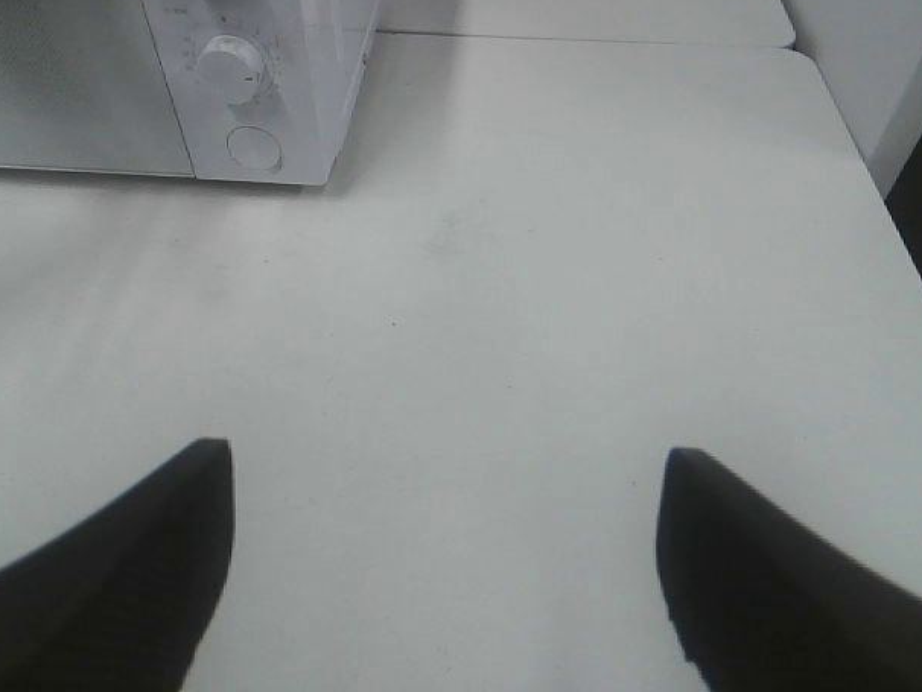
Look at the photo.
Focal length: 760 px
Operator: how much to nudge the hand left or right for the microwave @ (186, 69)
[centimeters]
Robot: left by 15.5 centimeters
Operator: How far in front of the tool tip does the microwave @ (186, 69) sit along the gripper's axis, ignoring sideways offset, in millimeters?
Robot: 384 millimeters
